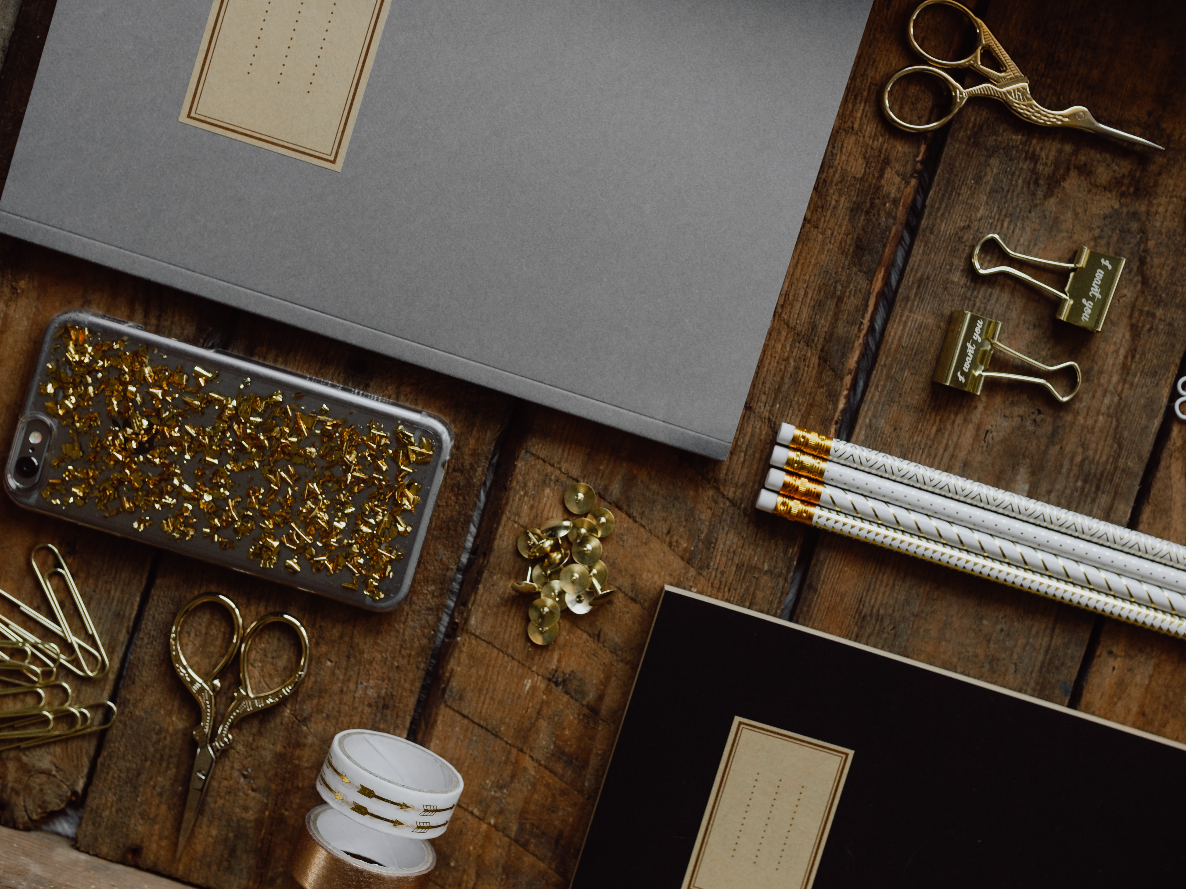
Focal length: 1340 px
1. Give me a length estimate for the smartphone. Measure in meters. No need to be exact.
About 0.14 m
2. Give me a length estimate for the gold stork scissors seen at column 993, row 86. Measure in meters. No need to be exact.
About 0.09 m
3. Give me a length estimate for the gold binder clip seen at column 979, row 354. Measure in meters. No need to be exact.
About 0.05 m
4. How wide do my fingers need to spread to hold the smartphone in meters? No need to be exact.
About 0.07 m
